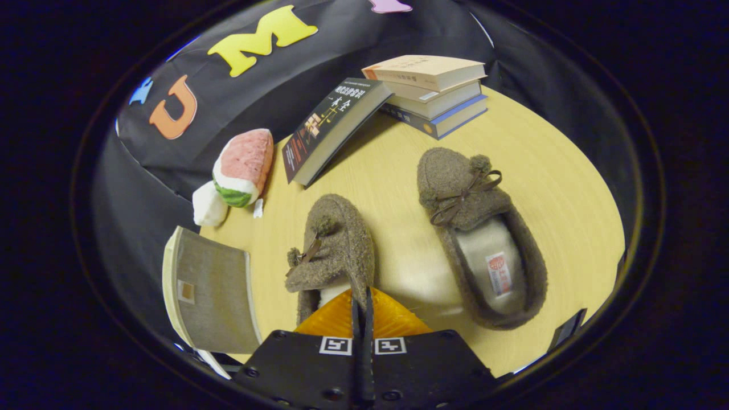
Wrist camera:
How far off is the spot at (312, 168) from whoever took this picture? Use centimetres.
31.9 centimeters
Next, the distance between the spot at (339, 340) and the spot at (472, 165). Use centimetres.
19.5 centimeters
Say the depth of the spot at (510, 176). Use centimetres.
19.5 centimeters
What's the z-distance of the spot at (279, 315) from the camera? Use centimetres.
21.3 centimeters
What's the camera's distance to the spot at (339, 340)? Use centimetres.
6.1 centimeters
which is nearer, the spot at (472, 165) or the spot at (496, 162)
the spot at (472, 165)
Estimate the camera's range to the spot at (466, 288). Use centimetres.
15.1 centimeters
